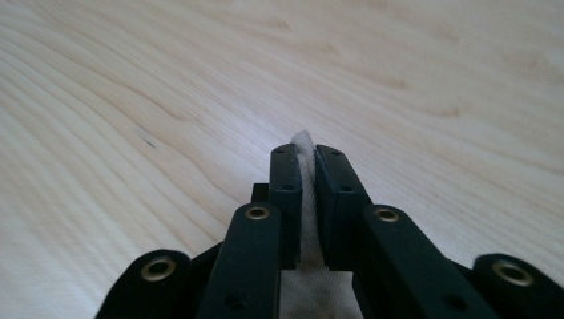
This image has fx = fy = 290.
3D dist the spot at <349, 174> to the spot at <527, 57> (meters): 0.182
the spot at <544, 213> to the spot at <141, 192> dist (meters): 0.189
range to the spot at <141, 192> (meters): 0.135
